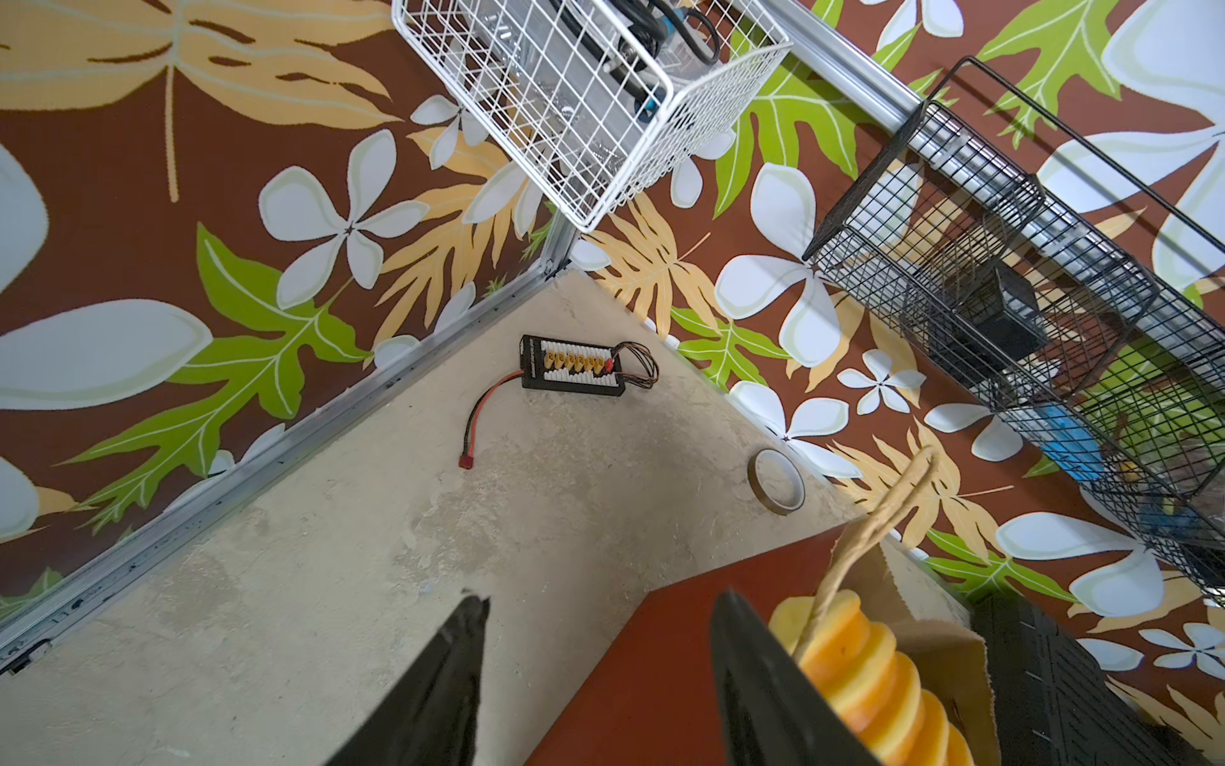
### Looking through the camera, how would the black connector board at (563, 365) have to move, left/right, up/down and forward/back, to end up at the tape roll at (767, 461)? Report lengths in m. Count left and up and forward as positive.
-0.292, -0.130, 0.075

### With the gripper camera view in mind, would the black connector board at (563, 365) be narrower than 0.12 metres?
yes

